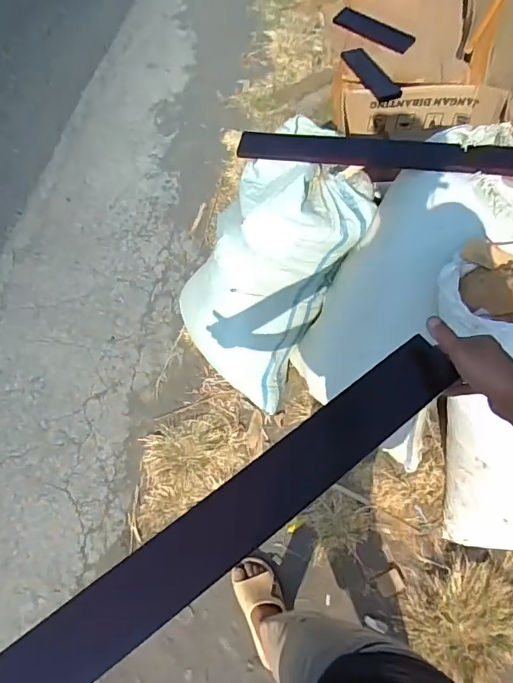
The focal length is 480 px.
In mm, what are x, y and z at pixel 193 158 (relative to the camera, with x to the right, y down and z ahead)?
(-259, -755, 1974)

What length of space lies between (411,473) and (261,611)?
550 mm

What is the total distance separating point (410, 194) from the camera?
45.19 inches

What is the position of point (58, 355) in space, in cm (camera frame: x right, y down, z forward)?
(-65.0, 4.6, 157.0)

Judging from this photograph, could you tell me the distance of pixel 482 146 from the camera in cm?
107.7

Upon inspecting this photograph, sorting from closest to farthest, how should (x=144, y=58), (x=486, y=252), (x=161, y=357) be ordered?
(x=486, y=252)
(x=161, y=357)
(x=144, y=58)

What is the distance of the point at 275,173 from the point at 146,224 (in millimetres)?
781

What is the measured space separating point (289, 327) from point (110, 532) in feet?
2.498

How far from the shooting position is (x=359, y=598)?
4.107 feet

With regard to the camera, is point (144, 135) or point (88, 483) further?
point (144, 135)

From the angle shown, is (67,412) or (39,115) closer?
(67,412)

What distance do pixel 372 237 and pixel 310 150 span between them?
273 mm

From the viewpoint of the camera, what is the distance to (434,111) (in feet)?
5.093

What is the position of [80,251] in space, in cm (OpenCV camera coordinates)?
(-64.2, -32.8, 174.2)

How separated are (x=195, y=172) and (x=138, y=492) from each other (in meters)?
1.258

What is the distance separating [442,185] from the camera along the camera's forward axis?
3.545ft

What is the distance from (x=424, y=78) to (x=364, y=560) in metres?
1.481

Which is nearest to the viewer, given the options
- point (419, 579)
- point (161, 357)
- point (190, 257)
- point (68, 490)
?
point (419, 579)

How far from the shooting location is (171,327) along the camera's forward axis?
162.7 centimetres

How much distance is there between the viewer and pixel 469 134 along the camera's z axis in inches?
42.82

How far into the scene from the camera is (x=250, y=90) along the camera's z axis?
7.105 feet

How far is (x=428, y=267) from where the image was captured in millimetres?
1160

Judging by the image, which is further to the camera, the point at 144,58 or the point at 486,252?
the point at 144,58
